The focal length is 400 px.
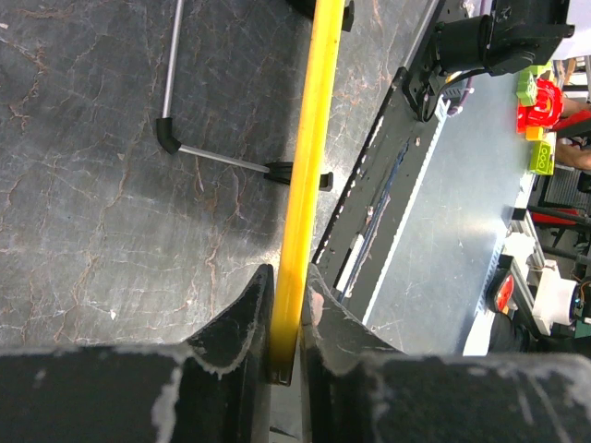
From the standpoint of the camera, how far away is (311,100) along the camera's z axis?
0.091 metres

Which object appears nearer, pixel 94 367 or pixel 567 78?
pixel 94 367

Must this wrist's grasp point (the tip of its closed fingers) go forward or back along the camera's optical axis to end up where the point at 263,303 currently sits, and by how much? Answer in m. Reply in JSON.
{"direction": "back", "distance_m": 0.042}

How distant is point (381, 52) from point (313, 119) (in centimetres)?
41.2

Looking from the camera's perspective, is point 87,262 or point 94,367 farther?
point 87,262

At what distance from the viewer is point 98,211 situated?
25.2 centimetres

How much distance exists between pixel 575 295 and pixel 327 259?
0.859 metres

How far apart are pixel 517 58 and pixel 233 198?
1.181 feet

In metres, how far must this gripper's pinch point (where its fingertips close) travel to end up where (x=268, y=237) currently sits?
0.211

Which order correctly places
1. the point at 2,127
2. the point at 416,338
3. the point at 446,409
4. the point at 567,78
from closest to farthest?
the point at 446,409
the point at 2,127
the point at 416,338
the point at 567,78

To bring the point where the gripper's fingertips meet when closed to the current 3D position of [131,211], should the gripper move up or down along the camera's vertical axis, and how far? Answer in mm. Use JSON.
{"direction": "up", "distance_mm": 26}

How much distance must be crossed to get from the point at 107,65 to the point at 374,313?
394 mm

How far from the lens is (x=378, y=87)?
0.456 metres

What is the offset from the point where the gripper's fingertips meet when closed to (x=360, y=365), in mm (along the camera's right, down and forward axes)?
(10, -7, -114)

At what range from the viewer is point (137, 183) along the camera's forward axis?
268 mm

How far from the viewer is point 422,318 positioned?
596mm

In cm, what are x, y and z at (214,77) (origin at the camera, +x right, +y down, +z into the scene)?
(-6.1, -11.0, 30.2)

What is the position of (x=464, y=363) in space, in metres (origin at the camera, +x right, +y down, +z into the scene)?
(0.015, 0.012, 0.035)

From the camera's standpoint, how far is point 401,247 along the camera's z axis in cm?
52.8

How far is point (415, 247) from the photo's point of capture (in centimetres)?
55.7

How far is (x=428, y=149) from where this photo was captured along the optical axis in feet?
1.819

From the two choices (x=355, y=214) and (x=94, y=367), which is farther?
(x=355, y=214)

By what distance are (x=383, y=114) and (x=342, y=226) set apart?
145mm

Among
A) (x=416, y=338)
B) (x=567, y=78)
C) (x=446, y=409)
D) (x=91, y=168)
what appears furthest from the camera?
(x=567, y=78)

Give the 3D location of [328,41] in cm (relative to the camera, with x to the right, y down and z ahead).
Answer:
(0.7, -4.1, 9.1)

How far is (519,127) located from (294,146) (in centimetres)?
66.3

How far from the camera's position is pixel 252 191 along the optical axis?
0.341 m
